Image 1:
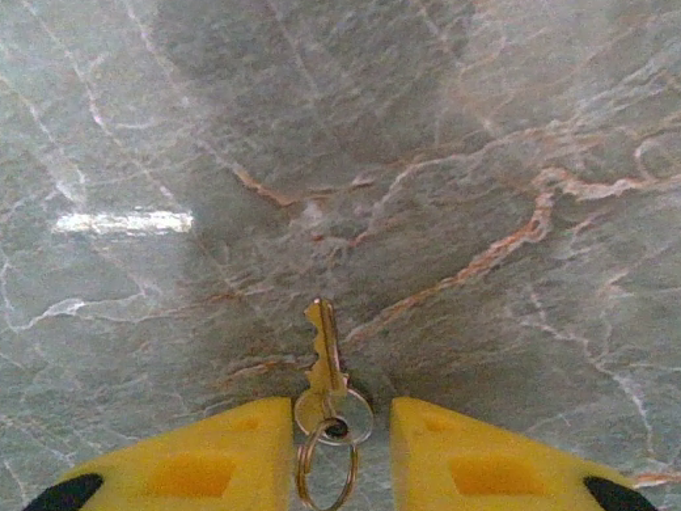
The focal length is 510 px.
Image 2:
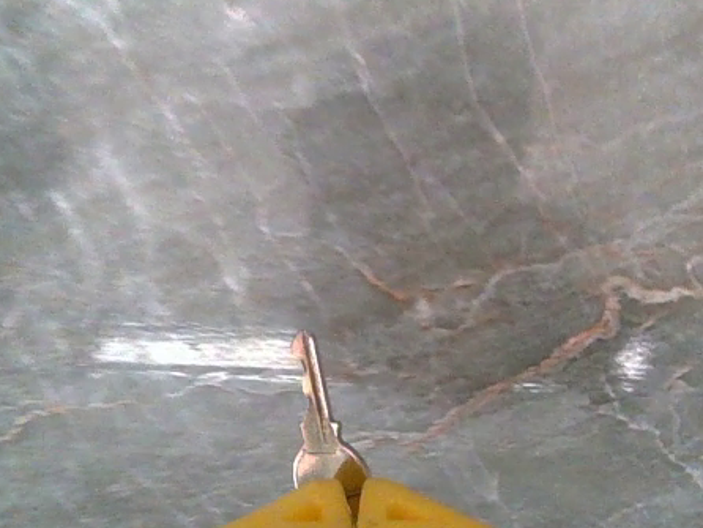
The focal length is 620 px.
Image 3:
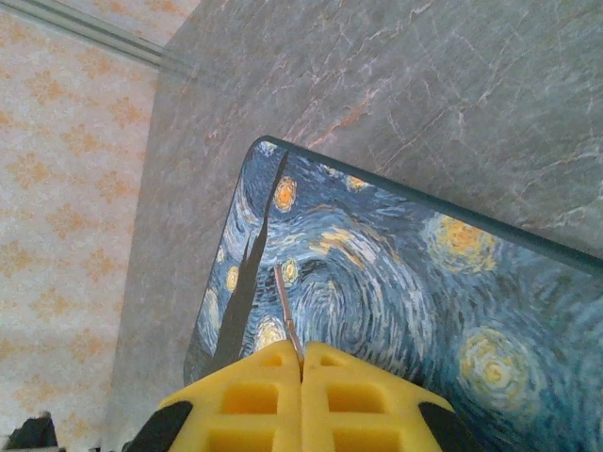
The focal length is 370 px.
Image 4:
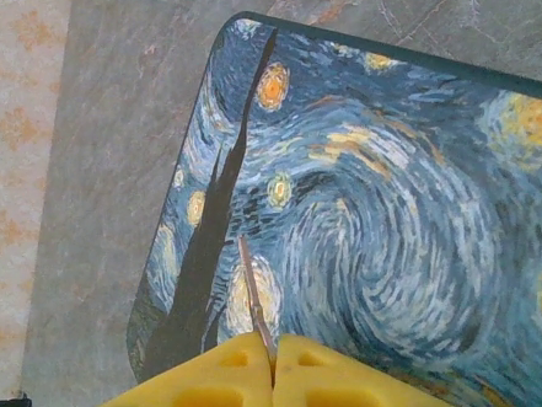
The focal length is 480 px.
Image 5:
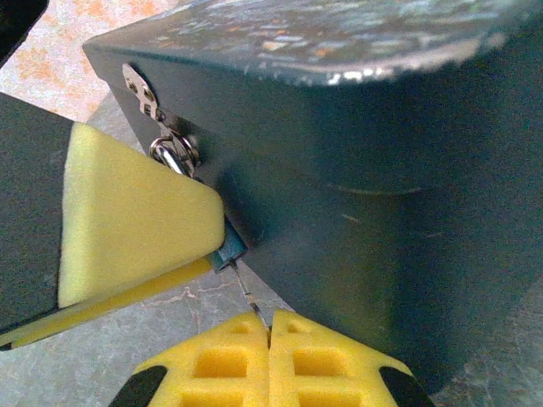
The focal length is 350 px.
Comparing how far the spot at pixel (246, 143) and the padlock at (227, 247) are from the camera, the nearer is the spot at pixel (246, 143).
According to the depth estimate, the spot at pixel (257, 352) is 2.7 inches from the camera.
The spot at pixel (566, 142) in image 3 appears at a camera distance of 5.1 inches.
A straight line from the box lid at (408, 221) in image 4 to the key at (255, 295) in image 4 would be 1.9 inches long.
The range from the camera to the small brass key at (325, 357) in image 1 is 3.4 inches.
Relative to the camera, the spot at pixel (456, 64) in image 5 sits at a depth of 1.6 inches.
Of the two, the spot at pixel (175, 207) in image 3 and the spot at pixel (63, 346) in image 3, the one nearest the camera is the spot at pixel (175, 207) in image 3.
